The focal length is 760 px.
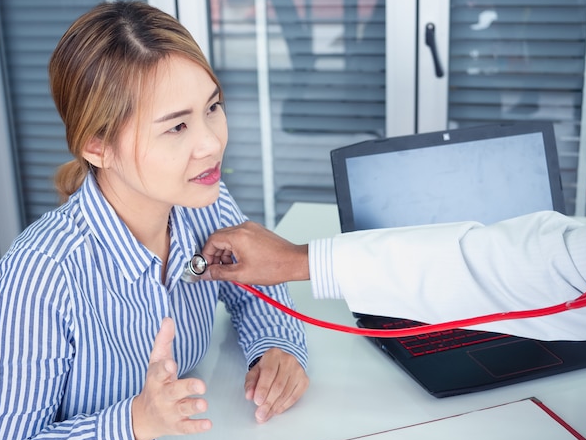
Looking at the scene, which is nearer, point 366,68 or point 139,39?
point 139,39

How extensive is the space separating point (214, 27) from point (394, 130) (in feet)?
2.58

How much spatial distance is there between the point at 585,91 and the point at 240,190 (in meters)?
1.36

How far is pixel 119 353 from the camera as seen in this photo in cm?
111

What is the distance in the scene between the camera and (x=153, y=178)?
1141mm

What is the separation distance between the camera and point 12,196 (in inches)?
121

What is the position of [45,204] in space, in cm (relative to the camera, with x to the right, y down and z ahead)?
(-106, -7, 322)

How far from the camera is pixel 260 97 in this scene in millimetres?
2943

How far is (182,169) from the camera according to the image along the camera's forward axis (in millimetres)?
1147

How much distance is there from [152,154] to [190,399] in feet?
1.28

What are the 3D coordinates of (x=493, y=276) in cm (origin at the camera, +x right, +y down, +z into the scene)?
(30, 9, 114)

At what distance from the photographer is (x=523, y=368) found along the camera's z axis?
1168 mm

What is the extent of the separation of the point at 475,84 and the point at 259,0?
849 millimetres

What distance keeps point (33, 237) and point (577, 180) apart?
2218mm

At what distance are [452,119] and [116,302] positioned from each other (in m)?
1.94

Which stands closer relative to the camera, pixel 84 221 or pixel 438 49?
pixel 84 221

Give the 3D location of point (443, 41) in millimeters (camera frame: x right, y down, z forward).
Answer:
(517, -614, 2606)

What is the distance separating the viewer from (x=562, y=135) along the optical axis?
276cm

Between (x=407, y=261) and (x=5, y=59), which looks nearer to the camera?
(x=407, y=261)

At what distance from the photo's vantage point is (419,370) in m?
1.17

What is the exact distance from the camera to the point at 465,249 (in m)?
1.17
